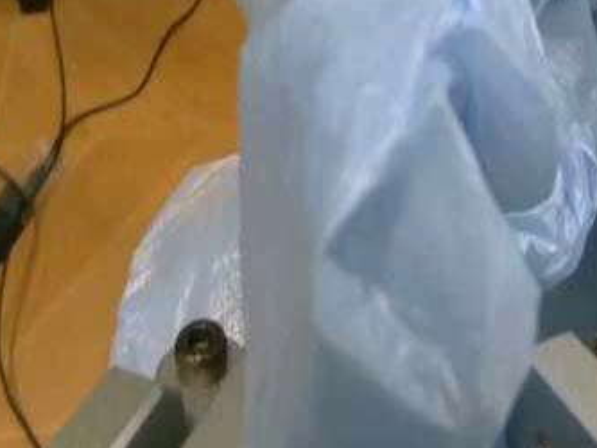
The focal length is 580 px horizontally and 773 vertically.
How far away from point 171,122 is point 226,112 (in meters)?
0.103

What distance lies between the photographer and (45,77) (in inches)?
43.90

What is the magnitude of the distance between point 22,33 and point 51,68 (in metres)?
0.102

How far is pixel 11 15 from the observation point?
3.868ft

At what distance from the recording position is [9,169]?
3.390 feet

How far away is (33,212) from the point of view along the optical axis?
3.275 ft

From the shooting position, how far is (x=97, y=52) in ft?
3.744

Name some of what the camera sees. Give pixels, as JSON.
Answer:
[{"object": "bag", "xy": [375, 205]}]

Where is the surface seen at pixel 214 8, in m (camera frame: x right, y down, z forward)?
(-0.173, -0.336, 1.193)

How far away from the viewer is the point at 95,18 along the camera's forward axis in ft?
3.858

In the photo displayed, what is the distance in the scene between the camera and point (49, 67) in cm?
112.6

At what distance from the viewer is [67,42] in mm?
1151

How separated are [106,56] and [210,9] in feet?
0.718

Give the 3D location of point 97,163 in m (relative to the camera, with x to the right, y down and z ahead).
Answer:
(-0.353, -0.081, 1.037)

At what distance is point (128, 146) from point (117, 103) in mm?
80
